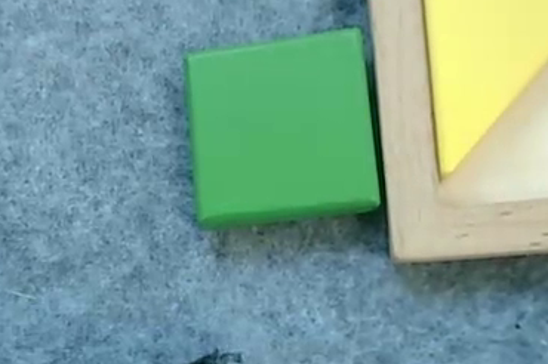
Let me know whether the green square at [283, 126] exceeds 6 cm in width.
no
